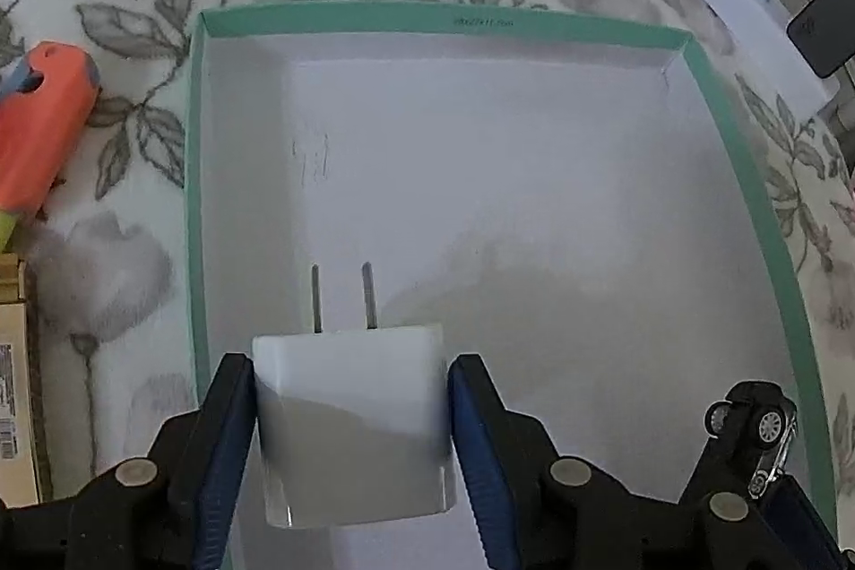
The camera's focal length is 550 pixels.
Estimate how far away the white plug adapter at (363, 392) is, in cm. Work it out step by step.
Actual size: about 3.8 cm
Opposite edges: (258, 402), (445, 386)
Size in pixels = sqrt((445 - 258)^2 + (402 - 386)^2) = 188 px
Depth = focal length * actual size / size in pixels = 550 * 3.8 / 188 = 11.1 cm
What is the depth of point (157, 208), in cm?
18.6
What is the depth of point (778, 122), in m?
0.252
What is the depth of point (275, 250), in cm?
18.2
